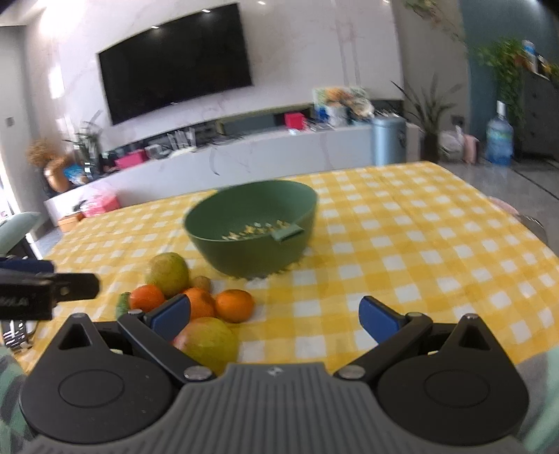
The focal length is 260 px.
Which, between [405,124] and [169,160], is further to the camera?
[169,160]

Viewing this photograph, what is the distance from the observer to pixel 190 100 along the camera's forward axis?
1769 mm

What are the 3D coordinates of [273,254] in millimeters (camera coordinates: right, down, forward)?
(-2, 23, 312)

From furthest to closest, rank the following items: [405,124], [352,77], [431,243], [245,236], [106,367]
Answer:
[352,77] → [405,124] → [245,236] → [431,243] → [106,367]

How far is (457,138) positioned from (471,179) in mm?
462

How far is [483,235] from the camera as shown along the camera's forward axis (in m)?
0.34

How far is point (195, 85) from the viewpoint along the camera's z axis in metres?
1.64

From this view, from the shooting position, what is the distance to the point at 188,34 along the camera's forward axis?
4.631 ft

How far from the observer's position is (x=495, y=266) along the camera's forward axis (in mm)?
281

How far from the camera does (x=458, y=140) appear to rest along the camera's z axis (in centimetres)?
168.2

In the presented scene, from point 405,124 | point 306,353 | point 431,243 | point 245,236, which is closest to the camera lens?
point 306,353

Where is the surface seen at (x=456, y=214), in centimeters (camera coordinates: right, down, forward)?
(34.4, -4.0, 41.0)

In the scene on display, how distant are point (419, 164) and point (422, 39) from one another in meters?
1.85

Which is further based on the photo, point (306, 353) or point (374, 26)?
point (374, 26)

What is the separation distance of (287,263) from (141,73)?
80.45 inches

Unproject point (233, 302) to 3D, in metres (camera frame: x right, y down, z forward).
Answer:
(-0.047, 0.074, 0.281)

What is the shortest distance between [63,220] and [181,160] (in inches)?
50.78

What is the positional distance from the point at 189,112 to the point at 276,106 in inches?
27.26

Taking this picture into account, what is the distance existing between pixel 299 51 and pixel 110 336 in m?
2.09

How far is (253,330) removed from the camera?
28.3cm

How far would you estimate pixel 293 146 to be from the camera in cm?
175.9

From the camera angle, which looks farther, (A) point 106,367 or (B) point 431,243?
(B) point 431,243

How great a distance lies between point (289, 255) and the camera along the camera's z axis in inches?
12.96
